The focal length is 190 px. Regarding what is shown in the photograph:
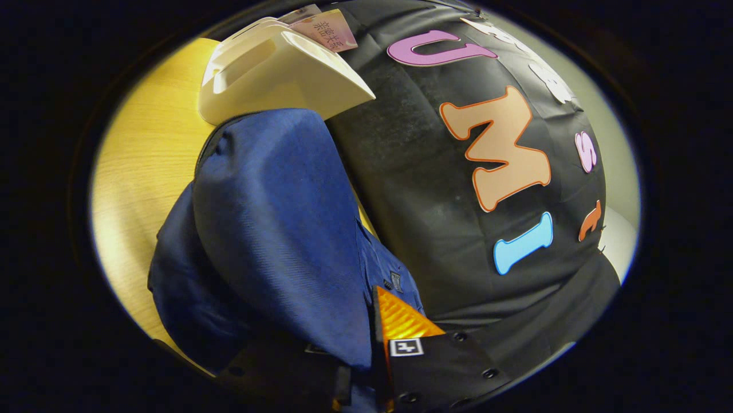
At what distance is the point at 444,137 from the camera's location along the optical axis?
0.432 meters

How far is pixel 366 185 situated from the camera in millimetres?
535

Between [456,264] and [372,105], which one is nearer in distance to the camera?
[372,105]

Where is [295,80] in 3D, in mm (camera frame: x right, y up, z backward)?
(-79, 161, -139)

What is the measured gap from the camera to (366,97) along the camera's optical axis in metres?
0.242

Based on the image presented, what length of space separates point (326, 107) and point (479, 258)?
622 millimetres

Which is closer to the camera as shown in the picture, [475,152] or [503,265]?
[475,152]

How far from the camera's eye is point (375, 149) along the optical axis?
49.5 centimetres

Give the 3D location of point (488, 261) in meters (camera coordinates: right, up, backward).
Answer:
(0.405, -0.189, -0.506)

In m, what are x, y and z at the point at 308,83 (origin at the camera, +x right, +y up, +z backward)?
(-0.068, 0.167, -0.155)

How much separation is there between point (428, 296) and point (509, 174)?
0.548 metres

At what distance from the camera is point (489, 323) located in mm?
556

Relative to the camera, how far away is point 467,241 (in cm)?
50.5

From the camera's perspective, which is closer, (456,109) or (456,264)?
(456,109)

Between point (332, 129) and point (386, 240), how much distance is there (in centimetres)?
42.9

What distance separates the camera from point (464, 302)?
22.34 inches

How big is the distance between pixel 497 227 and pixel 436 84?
52.1cm

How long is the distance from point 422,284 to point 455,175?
42.6 cm

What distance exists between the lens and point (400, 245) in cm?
56.1

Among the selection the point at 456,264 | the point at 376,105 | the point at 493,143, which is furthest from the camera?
the point at 456,264

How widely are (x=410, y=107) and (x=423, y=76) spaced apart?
0.135m

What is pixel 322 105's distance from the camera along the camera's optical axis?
226 mm

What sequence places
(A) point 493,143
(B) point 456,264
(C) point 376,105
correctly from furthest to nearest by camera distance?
(B) point 456,264
(C) point 376,105
(A) point 493,143
